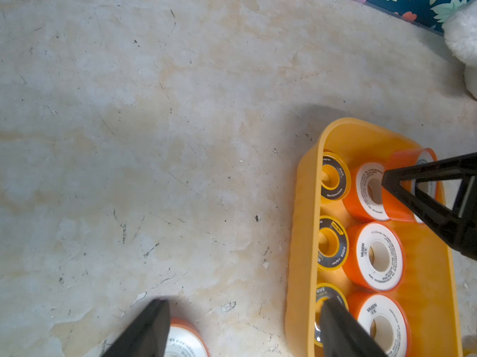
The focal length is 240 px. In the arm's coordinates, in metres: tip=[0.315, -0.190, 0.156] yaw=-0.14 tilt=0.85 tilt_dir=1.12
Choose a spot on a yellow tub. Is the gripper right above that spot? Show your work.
Yellow tub: pixel (362, 142)
Spot straight below the gripper: (201, 281)
Gap right in the picture ≈ 0.165 m
Gap up in the picture ≈ 0.136 m
Picture right, in the arm's axes = (cos(yaw), sin(yaw)) = (cos(-0.14), sin(-0.14)) = (0.990, -0.140)
Picture up, in the arm's axes = (-sin(yaw), cos(yaw)) = (0.140, 0.990)
Move = gap right · picture right + gap up · picture up = 0.165 · (0.990, -0.140) + 0.136 · (0.140, 0.990) = (0.182, 0.112) m
Target = tip + move = (0.315, -0.190) + (0.182, 0.112) = (0.497, -0.078) m
Length of the move = √(0.182² + 0.112²) = 0.214 m
Lined up (within 0.02 m)? 0.214 ≥ 0.02, so no
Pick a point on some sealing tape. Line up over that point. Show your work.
Sealing tape: pixel (373, 268)
Spot straight below the gripper: (201, 281)
Gap right in the picture ≈ 0.174 m
Gap up in the picture ≈ 0.009 m
Picture right, in the arm's axes = (cos(yaw), sin(yaw)) = (cos(-0.14), sin(-0.14)) = (0.990, -0.140)
Picture up, in the arm's axes = (-sin(yaw), cos(yaw)) = (0.140, 0.990)
Move = gap right · picture right + gap up · picture up = 0.174 · (0.990, -0.140) + 0.009 · (0.140, 0.990) = (0.174, -0.015) m
Target = tip + move = (0.315, -0.190) + (0.174, -0.015) = (0.489, -0.205) m
Length of the move = √(0.174² + (-0.015)²) = 0.175 m
Lined up before moving (within 0.02 m)? 0.175 ≥ 0.02, so no
